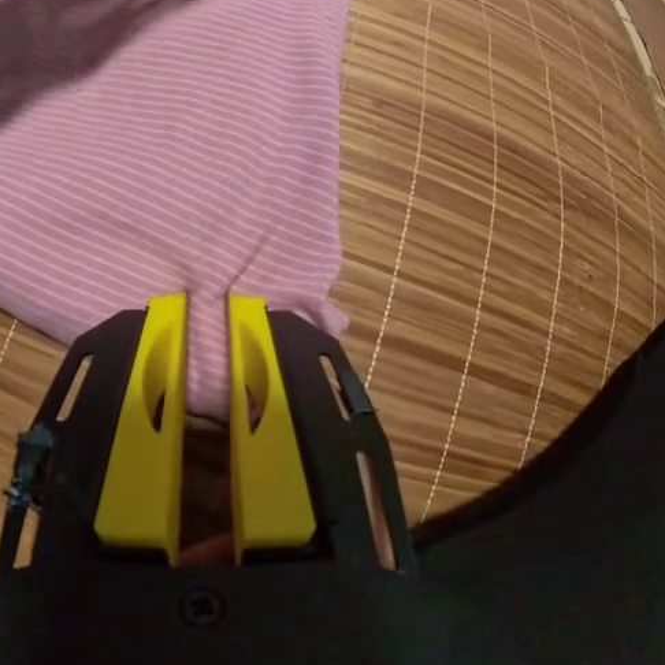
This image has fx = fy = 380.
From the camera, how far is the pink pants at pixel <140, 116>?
About 19.1 centimetres.
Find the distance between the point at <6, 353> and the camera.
About 17.9 centimetres.
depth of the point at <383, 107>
About 27.5 centimetres.
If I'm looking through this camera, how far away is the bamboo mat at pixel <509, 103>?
About 31.6 centimetres.
